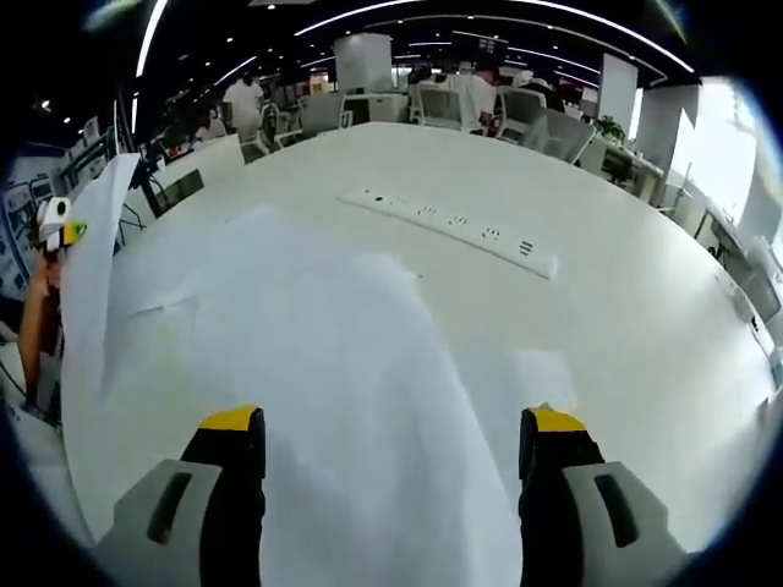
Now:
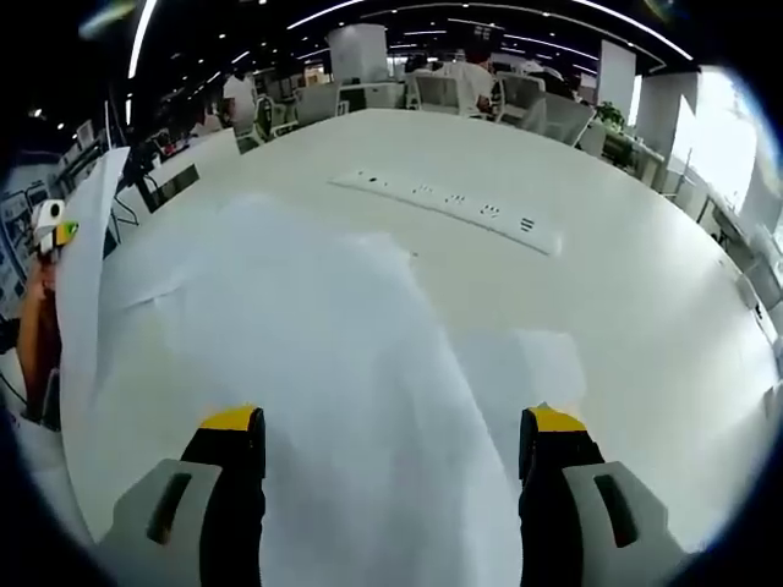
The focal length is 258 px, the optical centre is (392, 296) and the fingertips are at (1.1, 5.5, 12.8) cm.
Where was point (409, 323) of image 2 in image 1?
[413, 340]
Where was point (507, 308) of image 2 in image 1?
[505, 329]
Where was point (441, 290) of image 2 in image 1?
[443, 310]
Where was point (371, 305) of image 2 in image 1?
[377, 322]
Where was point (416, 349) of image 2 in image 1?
[419, 364]
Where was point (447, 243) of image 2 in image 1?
[449, 265]
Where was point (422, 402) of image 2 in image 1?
[422, 414]
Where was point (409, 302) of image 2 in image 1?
[413, 320]
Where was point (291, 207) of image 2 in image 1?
[298, 223]
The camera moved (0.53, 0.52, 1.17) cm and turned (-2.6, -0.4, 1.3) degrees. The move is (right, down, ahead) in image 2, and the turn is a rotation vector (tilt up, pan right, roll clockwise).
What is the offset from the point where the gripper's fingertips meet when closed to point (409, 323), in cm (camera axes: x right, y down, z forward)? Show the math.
In image 1: (413, 340)
Lens distortion: small
Corrected for the turn = (413, 340) rotated by (2.6, 0.4, -1.3) degrees = (416, 328)
Disparity in x = 416 − 409 = 7 px, too small to triangulate
Estimated depth ≈ 16.9 cm
Right of the camera = (x − centre x) × depth ÷ focal length = (409 − 392) × 16.9 ÷ 258 = 1.1 cm
Down from the camera = (y − centre y) × depth ÷ focal length = (323 − 296) × 16.9 ÷ 258 = 1.8 cm
From the fingertips = (right, down, depth) − fingertips = (1.1, 1.8, 16.9) − (1.1, 5.5, 12.8) = (0.0, -3.7, 4.1) cm
Is that point where the fingertips would close? no
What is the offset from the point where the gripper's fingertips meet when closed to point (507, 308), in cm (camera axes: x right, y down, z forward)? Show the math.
In image 1: (505, 329)
Lens distortion: small
Corrected for the turn = (505, 329) rotated by (2.6, 0.4, -1.3) degrees = (507, 315)
Disparity in y = 315 − 308 = 7 px, too small to triangulate
Estimated depth ≈ 17.1 cm
Right of the camera ≈ 8.2 cm
Down from the camera ≈ 0.8 cm
From the fingertips = (right, down, depth) − fingertips = (8.2, 0.8, 17.1) − (1.1, 5.5, 12.8) = (7.1, -4.7, 4.3) cm
Is that point where the fingertips would close? no
